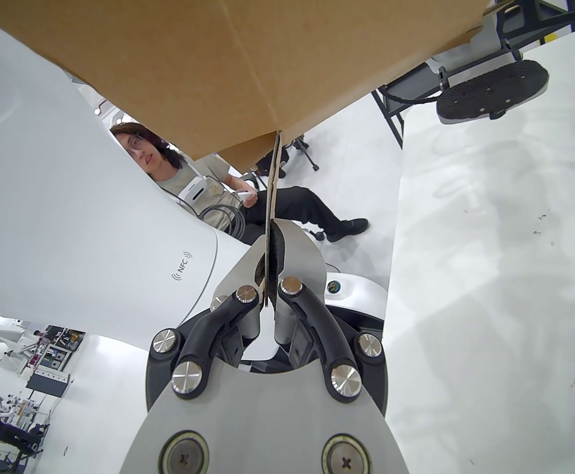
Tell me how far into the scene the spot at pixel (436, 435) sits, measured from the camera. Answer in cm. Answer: 16.9 centimetres
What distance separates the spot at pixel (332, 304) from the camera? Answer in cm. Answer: 69.7 centimetres
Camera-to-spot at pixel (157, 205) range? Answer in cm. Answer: 27.3 centimetres
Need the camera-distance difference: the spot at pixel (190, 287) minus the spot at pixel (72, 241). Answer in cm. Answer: 7.0 centimetres
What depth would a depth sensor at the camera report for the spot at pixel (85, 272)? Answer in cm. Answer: 21.6 centimetres
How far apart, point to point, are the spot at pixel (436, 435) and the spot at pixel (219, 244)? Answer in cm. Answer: 32.5 centimetres
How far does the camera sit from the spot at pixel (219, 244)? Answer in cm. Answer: 32.9 centimetres
